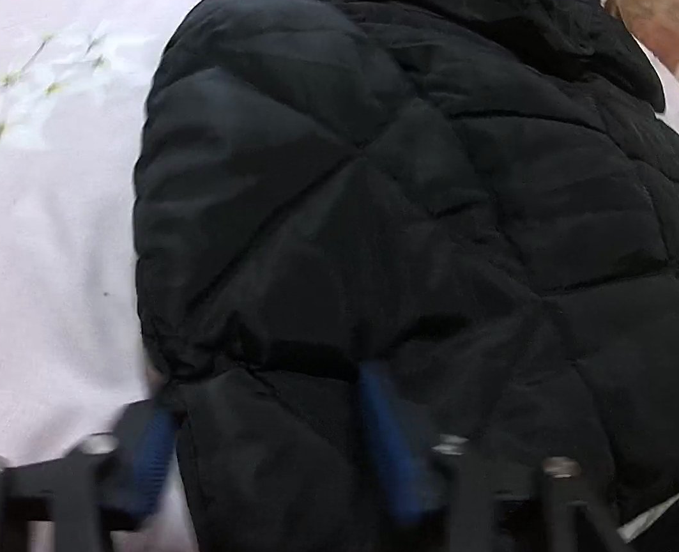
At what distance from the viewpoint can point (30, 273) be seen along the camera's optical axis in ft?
0.321

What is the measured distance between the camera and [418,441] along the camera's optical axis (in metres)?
0.083

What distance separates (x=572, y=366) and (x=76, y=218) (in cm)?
18.0

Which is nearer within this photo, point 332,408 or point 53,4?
point 332,408

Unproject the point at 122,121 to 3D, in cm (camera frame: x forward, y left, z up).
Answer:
(13.6, 8.8, 6.5)

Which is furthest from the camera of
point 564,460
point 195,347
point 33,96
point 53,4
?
point 53,4

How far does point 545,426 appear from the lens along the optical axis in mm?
106

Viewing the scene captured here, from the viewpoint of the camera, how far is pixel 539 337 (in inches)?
4.76

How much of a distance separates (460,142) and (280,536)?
0.479 feet

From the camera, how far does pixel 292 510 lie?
0.085m

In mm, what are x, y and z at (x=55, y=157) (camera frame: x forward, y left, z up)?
(119, 109, 47)

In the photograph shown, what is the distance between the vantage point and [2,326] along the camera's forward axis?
8.8cm

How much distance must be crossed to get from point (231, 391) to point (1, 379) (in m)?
0.072

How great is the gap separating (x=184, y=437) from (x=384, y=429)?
0.169 ft

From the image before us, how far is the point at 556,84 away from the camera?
0.657 ft

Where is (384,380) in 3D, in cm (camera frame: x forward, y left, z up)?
(10.4, -1.3, -2.8)

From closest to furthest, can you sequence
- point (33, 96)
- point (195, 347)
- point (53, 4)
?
point (195, 347), point (33, 96), point (53, 4)

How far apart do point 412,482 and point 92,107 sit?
0.587ft

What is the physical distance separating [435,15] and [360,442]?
0.772 ft

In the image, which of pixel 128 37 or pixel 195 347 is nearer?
pixel 195 347

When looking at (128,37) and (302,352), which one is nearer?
(302,352)

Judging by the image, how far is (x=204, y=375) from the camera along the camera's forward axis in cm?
9.8

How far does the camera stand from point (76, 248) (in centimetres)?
10.7
